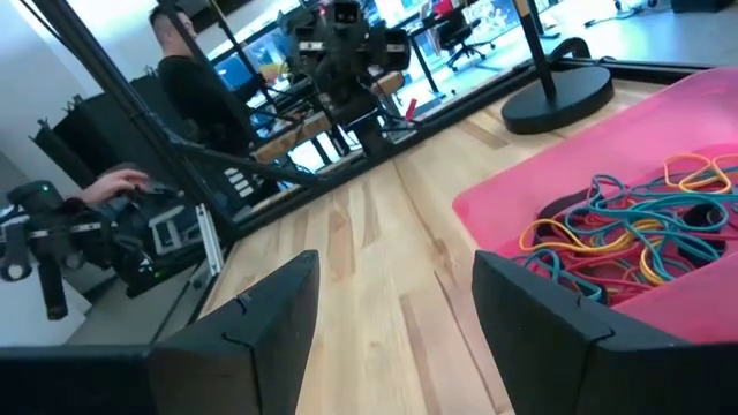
From the viewpoint of this photo, the point at (560,304) is 0.07 meters away.
Out of the point at (677,224) and the point at (330,302), closest to the camera is the point at (677,224).
Straight-line distance, the point at (330,302) to the point at (102,315): 4.21 meters.
Between the point at (102,315) and the point at (559,272), the one lying at greater depth is the point at (102,315).
